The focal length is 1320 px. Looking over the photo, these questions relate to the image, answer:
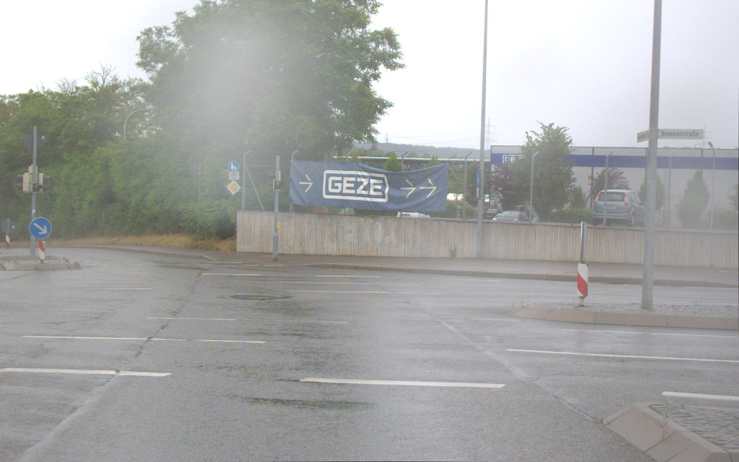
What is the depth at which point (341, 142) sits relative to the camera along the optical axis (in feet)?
166

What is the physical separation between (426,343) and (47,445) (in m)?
7.40

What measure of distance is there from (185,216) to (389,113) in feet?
54.3

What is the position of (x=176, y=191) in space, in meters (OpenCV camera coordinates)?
(-9.49, -1.74, 65.50)

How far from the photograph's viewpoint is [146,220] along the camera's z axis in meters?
72.0

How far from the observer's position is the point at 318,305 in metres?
21.4

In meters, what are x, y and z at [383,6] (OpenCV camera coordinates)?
(0.62, -8.37, 50.50)

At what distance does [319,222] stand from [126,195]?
3739cm

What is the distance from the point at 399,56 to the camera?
50.3 meters

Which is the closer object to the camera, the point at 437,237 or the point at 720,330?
the point at 720,330

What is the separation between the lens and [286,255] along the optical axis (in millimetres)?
41382

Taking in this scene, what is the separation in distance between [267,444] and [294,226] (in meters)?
36.9

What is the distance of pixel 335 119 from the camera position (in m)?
50.7

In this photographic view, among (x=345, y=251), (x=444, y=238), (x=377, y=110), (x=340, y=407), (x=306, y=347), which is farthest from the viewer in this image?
(x=377, y=110)

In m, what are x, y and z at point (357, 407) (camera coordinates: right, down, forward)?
(-0.07, 1.41, 10.35)

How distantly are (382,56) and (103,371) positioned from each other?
38463mm

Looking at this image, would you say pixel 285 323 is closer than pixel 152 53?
Yes

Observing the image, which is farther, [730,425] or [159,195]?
[159,195]

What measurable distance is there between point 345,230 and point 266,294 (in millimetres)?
19587

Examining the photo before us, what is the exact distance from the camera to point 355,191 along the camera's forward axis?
43.6 m

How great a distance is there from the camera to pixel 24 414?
32.4ft

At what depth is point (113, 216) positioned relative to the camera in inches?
3123

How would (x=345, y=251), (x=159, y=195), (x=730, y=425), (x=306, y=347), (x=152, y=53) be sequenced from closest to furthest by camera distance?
(x=730, y=425) < (x=306, y=347) < (x=345, y=251) < (x=152, y=53) < (x=159, y=195)
